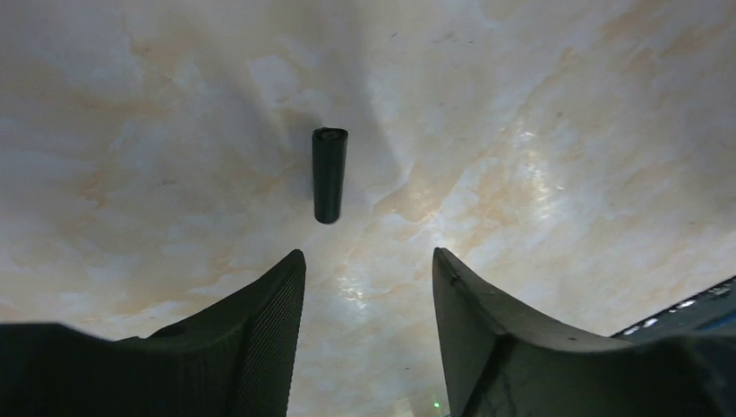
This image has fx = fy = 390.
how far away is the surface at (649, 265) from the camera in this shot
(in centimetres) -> approximately 26.4 centimetres
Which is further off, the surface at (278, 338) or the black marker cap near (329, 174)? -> the black marker cap near (329, 174)
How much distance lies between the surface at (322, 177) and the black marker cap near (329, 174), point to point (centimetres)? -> approximately 0.3 centimetres
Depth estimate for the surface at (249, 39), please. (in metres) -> approximately 0.118 metres
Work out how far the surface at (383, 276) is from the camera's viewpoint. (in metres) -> approximately 0.201 metres
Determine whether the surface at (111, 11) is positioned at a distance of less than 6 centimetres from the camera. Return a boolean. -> false
